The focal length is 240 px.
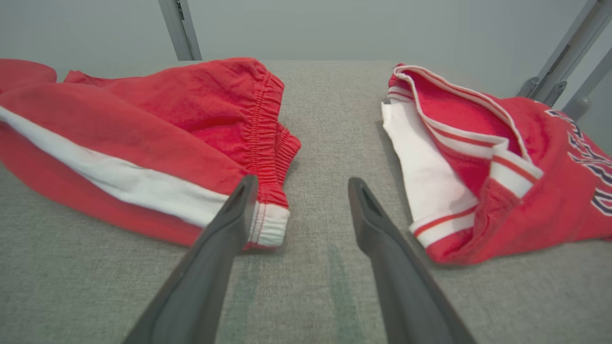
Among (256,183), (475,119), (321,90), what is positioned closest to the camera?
(256,183)

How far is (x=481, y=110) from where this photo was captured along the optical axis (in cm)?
18.9

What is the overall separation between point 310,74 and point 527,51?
0.711 m

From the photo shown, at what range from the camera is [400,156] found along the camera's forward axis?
0.167m

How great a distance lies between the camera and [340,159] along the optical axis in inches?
7.31

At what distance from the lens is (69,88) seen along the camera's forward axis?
0.388 feet

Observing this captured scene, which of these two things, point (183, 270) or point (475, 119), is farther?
point (475, 119)

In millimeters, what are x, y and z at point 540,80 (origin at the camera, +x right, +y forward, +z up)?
(716, 669, 272)

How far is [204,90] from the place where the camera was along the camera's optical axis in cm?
14.5

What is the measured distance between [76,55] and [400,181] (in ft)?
2.703

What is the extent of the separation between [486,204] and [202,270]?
12.8 centimetres

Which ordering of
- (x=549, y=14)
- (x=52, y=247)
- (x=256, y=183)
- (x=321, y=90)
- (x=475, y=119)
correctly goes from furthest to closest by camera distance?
(x=549, y=14)
(x=321, y=90)
(x=475, y=119)
(x=52, y=247)
(x=256, y=183)

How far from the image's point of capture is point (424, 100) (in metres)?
0.204

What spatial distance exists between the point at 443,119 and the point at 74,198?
257 millimetres

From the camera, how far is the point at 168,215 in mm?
123

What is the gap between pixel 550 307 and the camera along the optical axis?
0.372 feet

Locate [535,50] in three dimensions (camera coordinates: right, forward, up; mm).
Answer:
(641, 608, 332)

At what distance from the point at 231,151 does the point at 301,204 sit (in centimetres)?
5.7

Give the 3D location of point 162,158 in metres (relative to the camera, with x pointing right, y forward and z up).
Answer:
(-0.073, 0.118, 0.006)

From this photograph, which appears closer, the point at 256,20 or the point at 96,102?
the point at 96,102

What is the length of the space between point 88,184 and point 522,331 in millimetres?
237

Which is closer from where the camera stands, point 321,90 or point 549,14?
point 321,90

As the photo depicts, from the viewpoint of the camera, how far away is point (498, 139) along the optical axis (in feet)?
0.429
